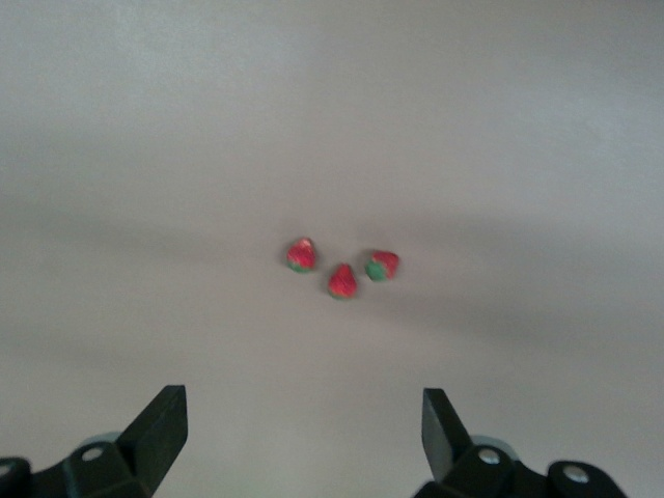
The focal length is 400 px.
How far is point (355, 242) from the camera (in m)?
0.446
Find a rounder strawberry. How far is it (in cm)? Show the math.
Position in the image: (381, 267)
Opposite edges: (365, 266), (397, 266)
Size in pixels = 397 − 365 = 32 px
Real size ≈ 3.6 cm
Depth = focal length × real size / size in pixels = 400 × 3.6 / 32 = 45.0 cm
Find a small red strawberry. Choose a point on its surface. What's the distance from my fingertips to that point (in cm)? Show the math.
Where the fingertips would meet: at (308, 396), depth ≈ 16.4 cm
Small red strawberry: at (342, 285), depth ≈ 43.7 cm
Ahead = object depth − fingertip depth = 43.7 − 16.4 = 27.3 cm
Right of the fingertips ≈ 2.0 cm
Down from the fingertips ≈ -2.2 cm
Distance = √(ahead² + right² + down²) = √(27.3² + 2.0² + (-2.2)²) = 27.5 cm
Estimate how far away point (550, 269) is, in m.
0.441
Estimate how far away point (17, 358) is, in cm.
50.4
